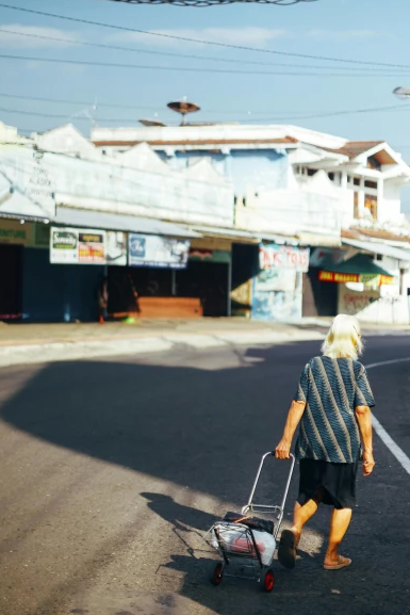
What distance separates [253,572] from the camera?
562 cm

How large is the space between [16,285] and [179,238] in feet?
19.2

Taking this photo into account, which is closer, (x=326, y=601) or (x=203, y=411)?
(x=326, y=601)

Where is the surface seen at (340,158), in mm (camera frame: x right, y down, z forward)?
(7283, -8027, 46600)

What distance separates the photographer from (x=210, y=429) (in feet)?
38.5

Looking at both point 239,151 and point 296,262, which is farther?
point 239,151

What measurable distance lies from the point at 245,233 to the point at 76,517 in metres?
29.6

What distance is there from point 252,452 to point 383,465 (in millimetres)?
1518

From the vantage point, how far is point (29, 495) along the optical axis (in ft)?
25.3

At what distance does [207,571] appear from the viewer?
5.71 metres

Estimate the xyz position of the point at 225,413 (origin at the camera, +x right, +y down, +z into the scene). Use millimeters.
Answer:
(307, 1598, 13291)

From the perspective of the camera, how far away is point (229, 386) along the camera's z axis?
16721mm

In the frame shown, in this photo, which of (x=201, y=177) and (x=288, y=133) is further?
(x=288, y=133)

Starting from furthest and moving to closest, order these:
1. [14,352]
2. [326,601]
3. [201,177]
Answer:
1. [201,177]
2. [14,352]
3. [326,601]

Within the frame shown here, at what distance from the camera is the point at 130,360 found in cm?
2156

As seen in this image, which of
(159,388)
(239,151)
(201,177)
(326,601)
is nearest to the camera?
(326,601)

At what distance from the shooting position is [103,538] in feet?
21.0

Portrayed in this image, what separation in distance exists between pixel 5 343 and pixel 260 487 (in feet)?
50.7

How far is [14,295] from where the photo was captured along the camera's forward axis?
96.1 feet

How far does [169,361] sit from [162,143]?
2741 cm

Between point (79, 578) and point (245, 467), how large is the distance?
397 centimetres

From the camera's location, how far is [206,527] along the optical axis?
682 centimetres

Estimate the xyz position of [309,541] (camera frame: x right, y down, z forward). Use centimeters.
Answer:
(77, 173, 652)
